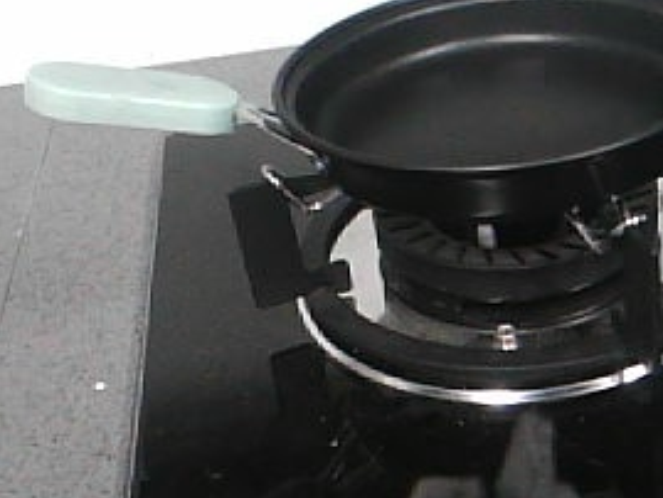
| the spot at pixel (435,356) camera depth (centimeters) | 41.2 |
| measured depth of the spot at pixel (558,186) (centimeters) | 36.3 |
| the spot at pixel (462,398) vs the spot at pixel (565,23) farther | spot at pixel (565,23) |
